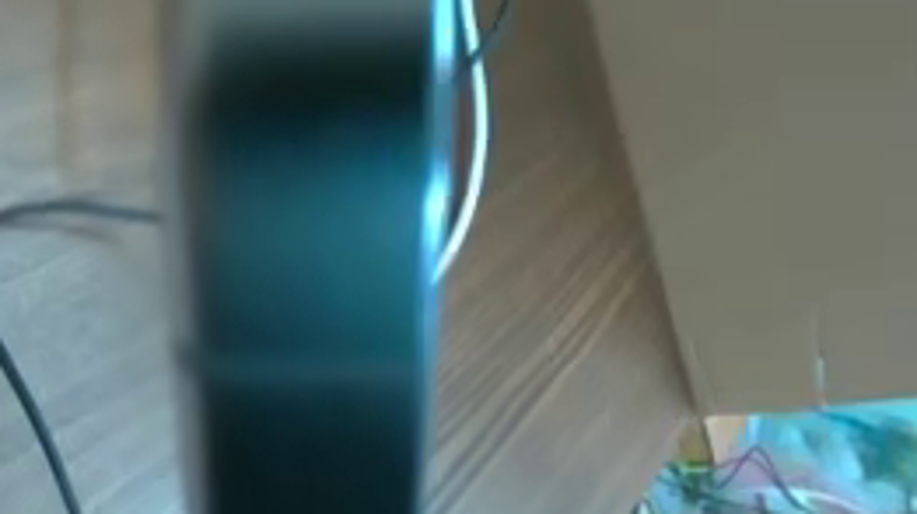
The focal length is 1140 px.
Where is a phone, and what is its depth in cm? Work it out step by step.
Position in the image: (323, 250)
Endpoints: (176, 344), (432, 344)
Size in the image = 432 - 176 = 256 px
Real size ~ 1.1 cm
Depth = focal length * real size / size in the image = 1140 * 1.1 / 256 = 4.9 cm
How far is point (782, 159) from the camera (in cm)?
86.7
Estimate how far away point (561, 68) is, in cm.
84.9
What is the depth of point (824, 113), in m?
0.83
